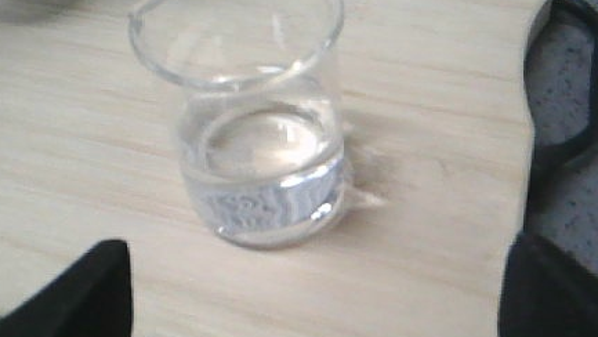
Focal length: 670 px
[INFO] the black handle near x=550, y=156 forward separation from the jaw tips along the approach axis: 8.4 cm
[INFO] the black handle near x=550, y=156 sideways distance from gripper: 6.7 cm right
